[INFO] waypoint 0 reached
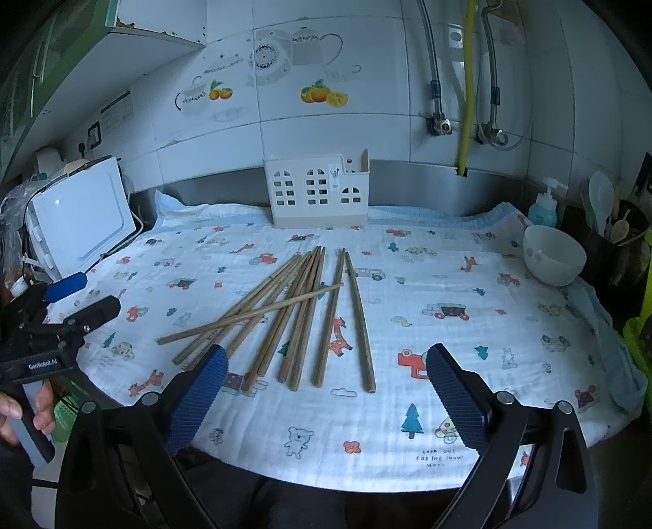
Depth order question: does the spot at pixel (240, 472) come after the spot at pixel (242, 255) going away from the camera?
no
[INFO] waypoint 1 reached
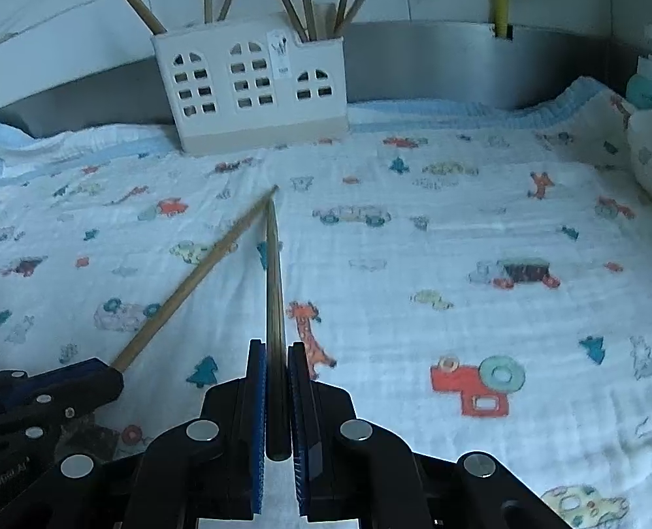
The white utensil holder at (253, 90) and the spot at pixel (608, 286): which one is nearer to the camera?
spot at pixel (608, 286)
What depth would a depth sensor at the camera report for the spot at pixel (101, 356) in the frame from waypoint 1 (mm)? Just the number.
198
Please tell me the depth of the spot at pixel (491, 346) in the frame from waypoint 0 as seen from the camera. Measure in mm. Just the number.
217
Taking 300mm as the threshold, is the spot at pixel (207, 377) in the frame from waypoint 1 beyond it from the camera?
no
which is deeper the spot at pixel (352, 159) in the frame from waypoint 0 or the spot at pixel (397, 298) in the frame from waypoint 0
spot at pixel (352, 159) in the frame from waypoint 0
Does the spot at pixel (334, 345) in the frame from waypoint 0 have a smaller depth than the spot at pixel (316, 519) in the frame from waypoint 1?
no
